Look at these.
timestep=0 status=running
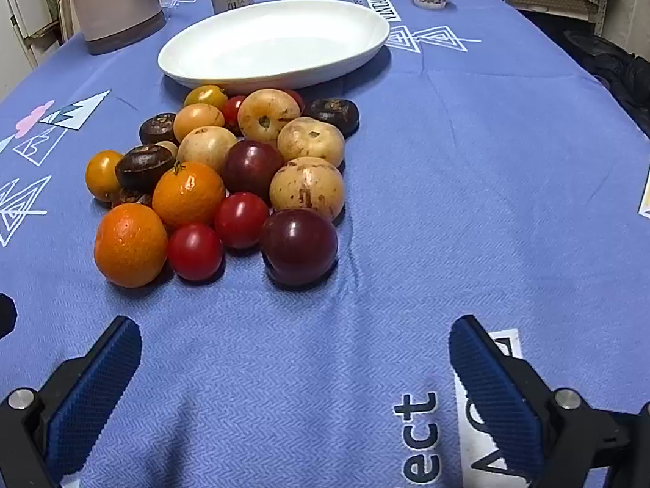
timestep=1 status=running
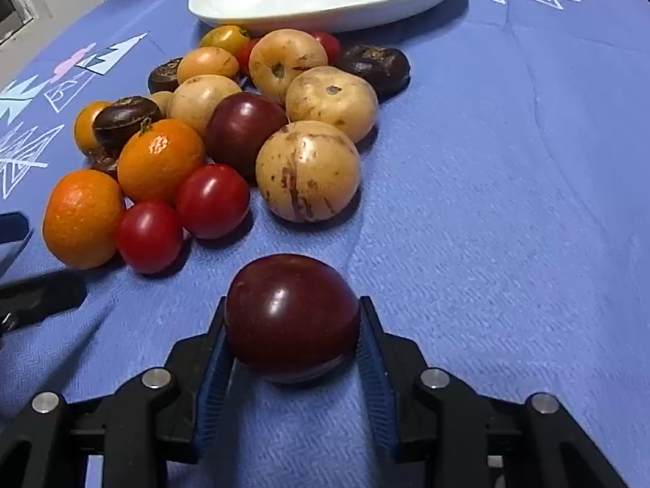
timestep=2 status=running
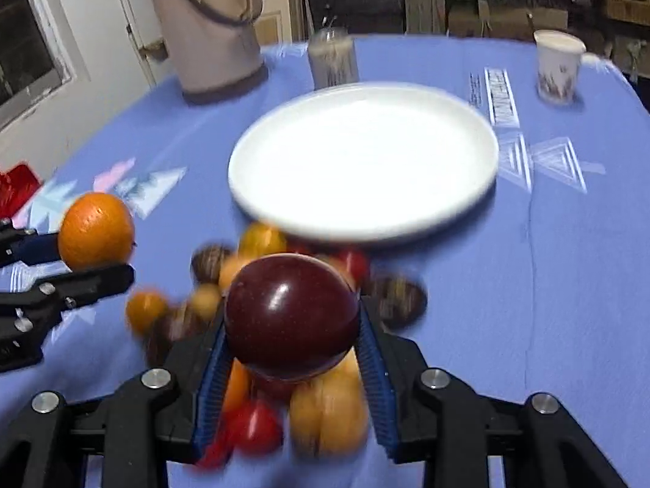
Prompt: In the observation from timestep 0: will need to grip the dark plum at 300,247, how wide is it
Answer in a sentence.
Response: It's about 0.038 m across.

